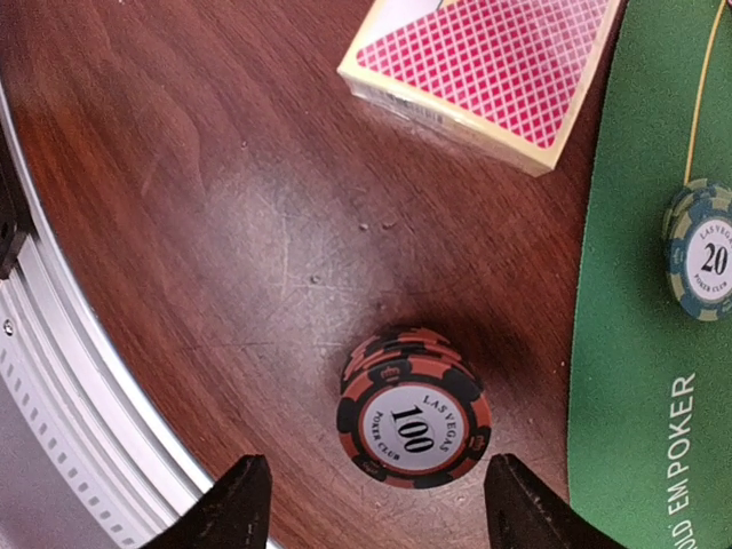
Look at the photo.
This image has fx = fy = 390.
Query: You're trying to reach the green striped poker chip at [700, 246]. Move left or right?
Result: right
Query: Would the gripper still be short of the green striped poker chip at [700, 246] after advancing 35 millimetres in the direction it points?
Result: Nope
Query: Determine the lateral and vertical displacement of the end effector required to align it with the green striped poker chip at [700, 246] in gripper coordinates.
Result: 100 millimetres right, then 58 millimetres up
